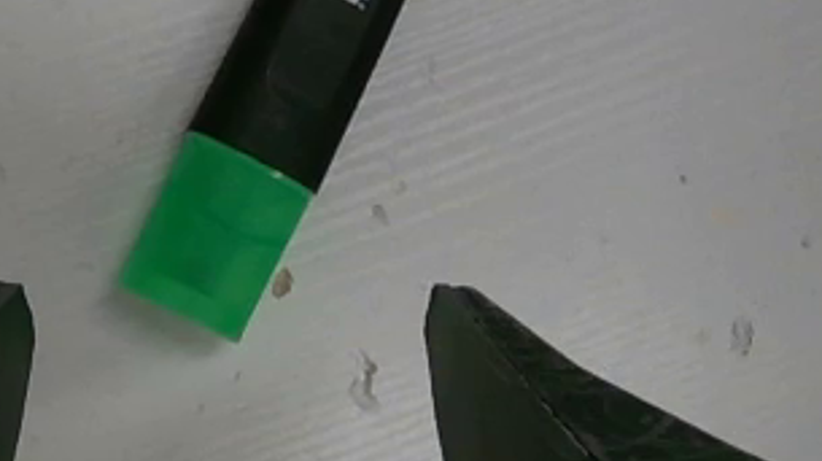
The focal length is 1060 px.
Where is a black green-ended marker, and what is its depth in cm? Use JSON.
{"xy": [278, 106], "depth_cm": 19.5}
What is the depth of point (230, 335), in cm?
19.7
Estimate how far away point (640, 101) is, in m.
0.228
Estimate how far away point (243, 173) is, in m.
0.193
